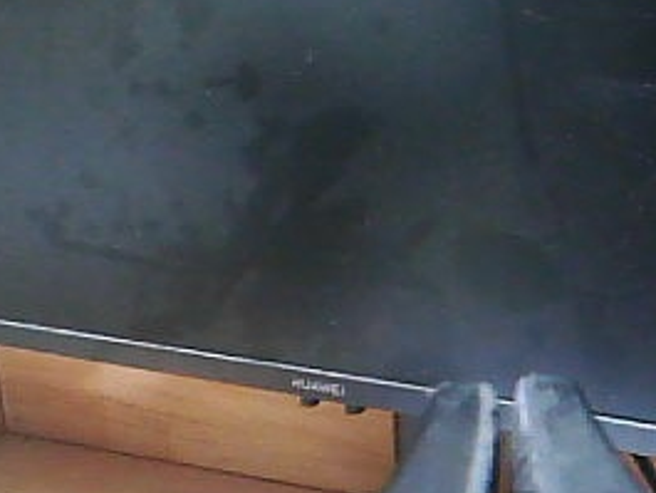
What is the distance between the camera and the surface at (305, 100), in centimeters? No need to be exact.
49 centimeters.
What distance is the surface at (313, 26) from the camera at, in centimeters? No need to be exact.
48 centimeters.
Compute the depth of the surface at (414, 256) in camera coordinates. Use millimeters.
483 millimeters.
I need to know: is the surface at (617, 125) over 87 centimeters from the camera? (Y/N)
N.
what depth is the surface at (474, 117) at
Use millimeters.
454 millimeters.
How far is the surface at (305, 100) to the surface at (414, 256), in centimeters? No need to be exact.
8 centimeters.
